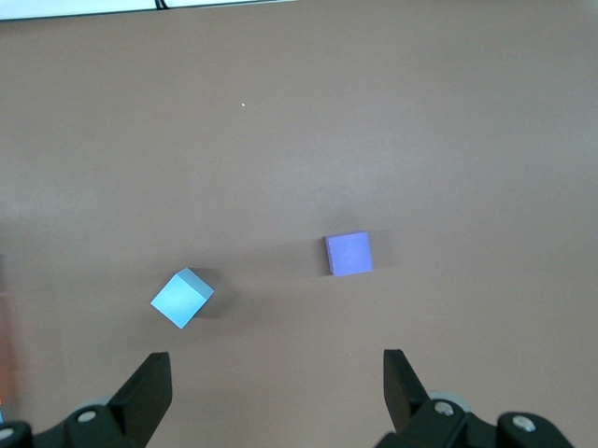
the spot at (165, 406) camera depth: 14 cm
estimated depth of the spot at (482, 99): 60 cm
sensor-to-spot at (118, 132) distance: 58 cm
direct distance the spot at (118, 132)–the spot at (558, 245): 76 cm
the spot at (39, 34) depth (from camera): 58 cm
